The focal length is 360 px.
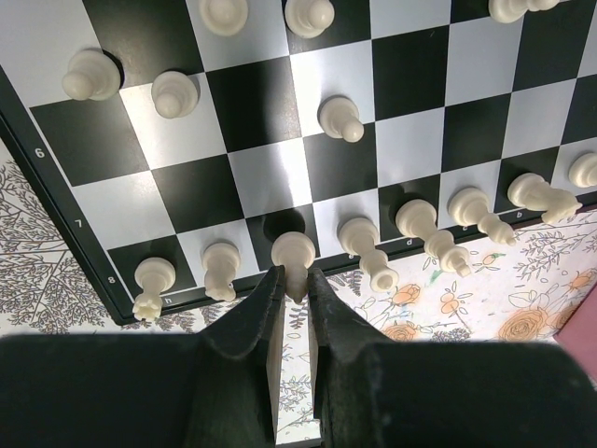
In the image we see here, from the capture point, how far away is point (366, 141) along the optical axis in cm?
15.7

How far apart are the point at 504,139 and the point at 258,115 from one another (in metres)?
0.12

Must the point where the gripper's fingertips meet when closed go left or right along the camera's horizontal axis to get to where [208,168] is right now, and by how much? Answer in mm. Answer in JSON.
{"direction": "left", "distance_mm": 36}

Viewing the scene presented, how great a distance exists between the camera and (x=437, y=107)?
0.509 ft

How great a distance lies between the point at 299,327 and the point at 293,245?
0.09m

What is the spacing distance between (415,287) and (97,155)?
19.2 cm

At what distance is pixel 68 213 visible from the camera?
0.15 metres

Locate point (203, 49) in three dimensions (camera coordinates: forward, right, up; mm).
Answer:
(128, -34, 63)

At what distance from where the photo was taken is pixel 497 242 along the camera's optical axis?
15.9 centimetres

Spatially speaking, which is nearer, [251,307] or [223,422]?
[223,422]

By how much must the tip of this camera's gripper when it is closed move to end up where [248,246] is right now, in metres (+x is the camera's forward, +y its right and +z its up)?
(0.025, -0.023, 0.010)

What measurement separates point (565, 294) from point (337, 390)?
28.0 centimetres

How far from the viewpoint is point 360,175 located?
0.17 meters

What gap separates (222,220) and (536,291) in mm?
233

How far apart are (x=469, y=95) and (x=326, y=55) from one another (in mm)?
66

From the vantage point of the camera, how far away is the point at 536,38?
0.15 m

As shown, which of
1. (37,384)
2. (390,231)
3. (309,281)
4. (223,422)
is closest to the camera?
(37,384)

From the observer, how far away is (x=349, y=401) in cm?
5.5

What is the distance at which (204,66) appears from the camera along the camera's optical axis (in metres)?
0.13

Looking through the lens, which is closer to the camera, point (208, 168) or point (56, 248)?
point (208, 168)

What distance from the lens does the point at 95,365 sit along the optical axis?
1.27 inches

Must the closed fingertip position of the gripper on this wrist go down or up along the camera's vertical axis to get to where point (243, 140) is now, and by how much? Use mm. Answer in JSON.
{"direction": "up", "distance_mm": 54}

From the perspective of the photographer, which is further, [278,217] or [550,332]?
[550,332]

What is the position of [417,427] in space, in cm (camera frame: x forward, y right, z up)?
(3.3, 1.1, -1.8)

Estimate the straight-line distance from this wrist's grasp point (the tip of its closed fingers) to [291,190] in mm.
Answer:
38

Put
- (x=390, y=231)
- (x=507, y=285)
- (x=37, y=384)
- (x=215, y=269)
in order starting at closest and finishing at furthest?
(x=37, y=384)
(x=215, y=269)
(x=390, y=231)
(x=507, y=285)

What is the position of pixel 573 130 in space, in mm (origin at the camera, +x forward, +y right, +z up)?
(175, 133, 47)
